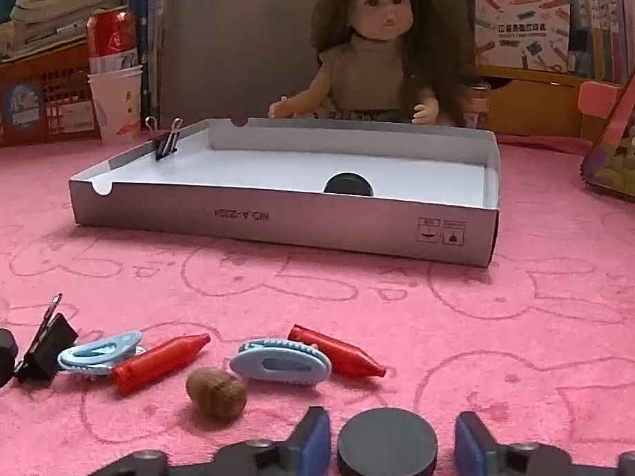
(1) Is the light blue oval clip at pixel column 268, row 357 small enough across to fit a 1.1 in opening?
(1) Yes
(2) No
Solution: (1) Yes
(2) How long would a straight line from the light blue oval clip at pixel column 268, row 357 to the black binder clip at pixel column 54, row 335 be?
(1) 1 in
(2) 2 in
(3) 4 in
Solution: (3) 4 in
